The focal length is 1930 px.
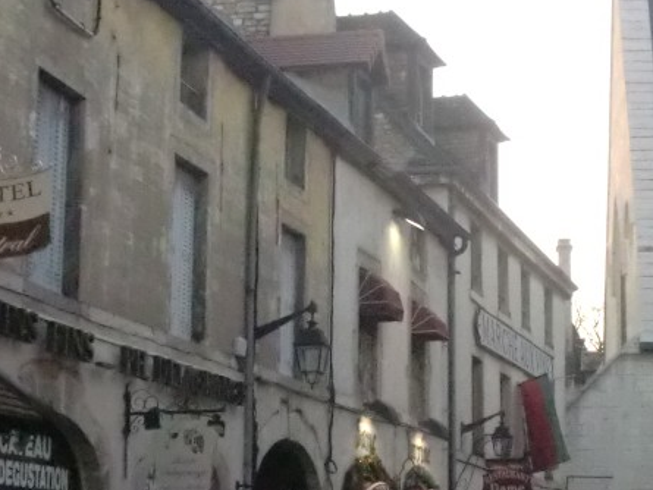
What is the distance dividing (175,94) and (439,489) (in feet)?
37.5

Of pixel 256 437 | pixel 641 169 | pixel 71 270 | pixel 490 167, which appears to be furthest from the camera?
pixel 641 169

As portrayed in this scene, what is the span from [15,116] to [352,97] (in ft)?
36.5

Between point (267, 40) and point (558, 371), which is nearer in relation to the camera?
point (267, 40)

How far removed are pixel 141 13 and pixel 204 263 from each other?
2655 millimetres

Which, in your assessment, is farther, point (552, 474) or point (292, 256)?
point (552, 474)

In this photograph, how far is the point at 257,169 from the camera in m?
20.0

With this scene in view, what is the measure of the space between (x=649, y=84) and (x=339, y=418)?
29.3m

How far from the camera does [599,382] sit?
154 feet

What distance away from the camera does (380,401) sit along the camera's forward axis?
25.0 metres

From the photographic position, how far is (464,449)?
30314 millimetres

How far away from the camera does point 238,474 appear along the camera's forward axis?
19.4m

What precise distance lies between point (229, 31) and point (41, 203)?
648cm

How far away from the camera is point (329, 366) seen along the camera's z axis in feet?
73.7

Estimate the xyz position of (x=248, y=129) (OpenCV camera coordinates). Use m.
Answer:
(-0.80, -1.19, 20.03)

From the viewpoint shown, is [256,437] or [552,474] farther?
[552,474]

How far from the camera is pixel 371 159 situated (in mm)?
23983

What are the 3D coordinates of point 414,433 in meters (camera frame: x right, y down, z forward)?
(1.22, 2.63, 26.73)

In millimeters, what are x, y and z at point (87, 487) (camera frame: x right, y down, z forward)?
(-1997, 2032, 16181)

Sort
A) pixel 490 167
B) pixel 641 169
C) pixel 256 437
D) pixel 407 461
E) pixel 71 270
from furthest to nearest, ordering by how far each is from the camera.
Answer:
pixel 641 169 → pixel 490 167 → pixel 407 461 → pixel 256 437 → pixel 71 270

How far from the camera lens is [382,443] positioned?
24.9 m

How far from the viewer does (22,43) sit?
14.9 meters

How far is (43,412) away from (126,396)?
95.4 inches
